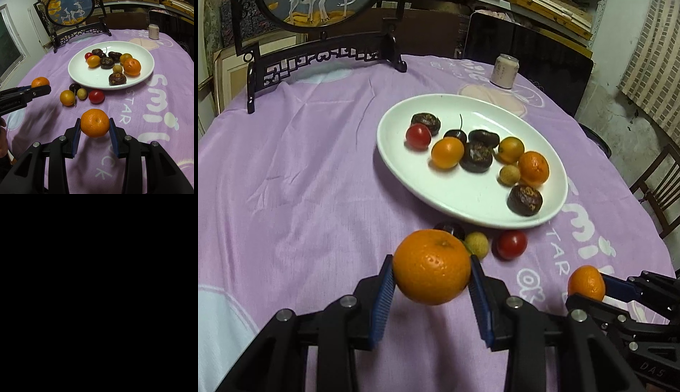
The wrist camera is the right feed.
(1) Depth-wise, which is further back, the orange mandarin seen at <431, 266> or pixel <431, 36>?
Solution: pixel <431, 36>
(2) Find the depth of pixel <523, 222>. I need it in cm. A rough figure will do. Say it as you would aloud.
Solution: twenty centimetres
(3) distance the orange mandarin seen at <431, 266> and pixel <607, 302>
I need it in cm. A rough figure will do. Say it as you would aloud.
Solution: twenty-four centimetres
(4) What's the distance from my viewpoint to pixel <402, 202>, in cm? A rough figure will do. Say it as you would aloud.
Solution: twenty-three centimetres
